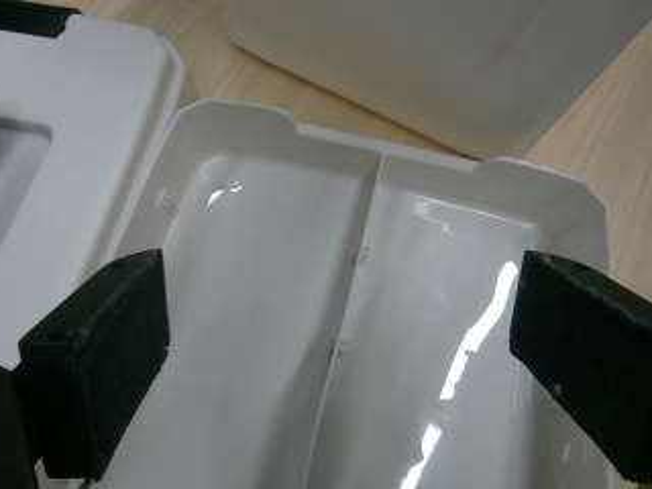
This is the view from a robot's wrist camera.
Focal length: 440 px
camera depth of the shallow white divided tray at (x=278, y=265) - 18.5 cm
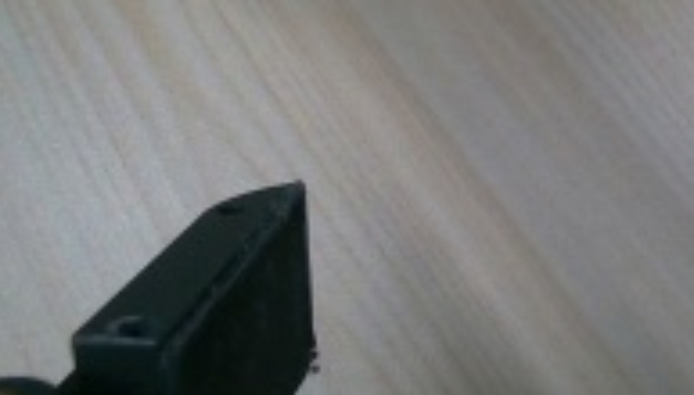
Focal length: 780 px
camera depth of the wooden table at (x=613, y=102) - 14.9 cm
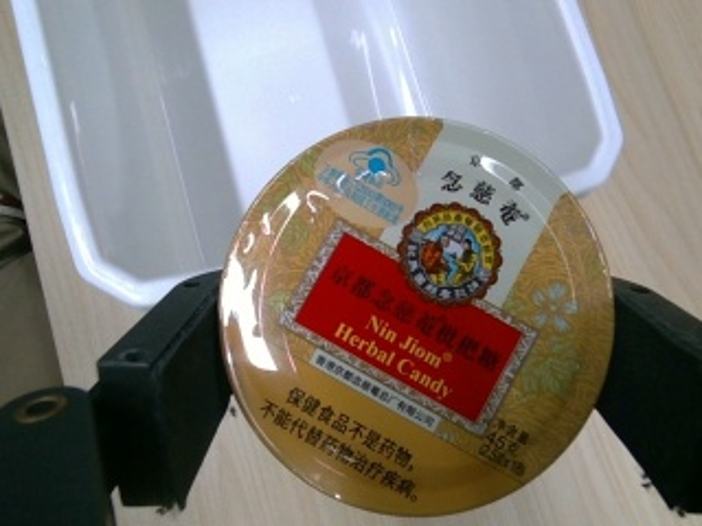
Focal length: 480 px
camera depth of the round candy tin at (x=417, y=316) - 8.0 cm
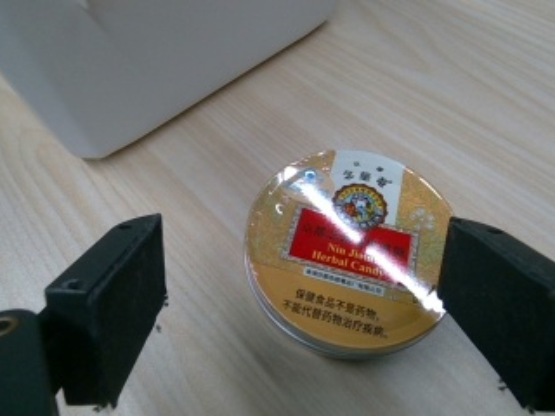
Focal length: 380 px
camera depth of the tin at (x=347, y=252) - 12.1 cm
